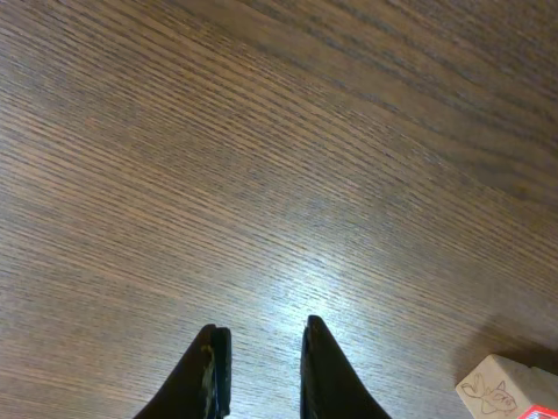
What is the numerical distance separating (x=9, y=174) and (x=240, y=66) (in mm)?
87

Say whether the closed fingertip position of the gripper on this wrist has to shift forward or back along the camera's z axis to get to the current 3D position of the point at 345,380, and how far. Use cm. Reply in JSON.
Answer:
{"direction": "back", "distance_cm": 2.5}

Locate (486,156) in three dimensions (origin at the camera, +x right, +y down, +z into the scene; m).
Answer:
(0.080, -0.020, 0.151)

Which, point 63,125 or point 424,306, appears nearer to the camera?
point 63,125

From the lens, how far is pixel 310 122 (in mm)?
133

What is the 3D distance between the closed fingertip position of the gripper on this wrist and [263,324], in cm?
8.0

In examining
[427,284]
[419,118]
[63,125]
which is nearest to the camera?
[63,125]

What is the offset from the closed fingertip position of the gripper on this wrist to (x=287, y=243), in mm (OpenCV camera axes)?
(11, -20, 60)

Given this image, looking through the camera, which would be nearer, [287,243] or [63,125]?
[63,125]

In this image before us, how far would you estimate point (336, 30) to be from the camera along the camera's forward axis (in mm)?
121

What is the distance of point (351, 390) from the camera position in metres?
0.07

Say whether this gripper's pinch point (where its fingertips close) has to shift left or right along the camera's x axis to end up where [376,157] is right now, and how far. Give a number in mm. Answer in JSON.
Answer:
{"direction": "right", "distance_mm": 44}

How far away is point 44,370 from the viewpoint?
16.4 centimetres

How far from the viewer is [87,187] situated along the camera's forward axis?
0.426 feet

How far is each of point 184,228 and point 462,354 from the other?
16.0 centimetres

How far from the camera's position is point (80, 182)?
12.9 centimetres

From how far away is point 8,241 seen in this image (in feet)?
0.44

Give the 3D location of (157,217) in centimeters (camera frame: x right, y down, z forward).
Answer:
(-4.6, 0.3, 14.0)

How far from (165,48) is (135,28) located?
10 mm

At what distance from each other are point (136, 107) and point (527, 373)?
0.757 feet

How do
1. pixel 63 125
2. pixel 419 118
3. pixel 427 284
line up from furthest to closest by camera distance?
pixel 427 284, pixel 419 118, pixel 63 125

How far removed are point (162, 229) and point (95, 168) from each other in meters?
0.03

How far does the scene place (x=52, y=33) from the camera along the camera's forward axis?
10.7cm

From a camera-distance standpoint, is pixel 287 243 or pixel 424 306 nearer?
pixel 287 243

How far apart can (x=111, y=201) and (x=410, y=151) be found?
4.43 inches

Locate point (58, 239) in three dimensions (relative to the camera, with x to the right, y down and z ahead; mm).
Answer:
(-83, 11, 137)

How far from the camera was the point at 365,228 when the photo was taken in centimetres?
15.7
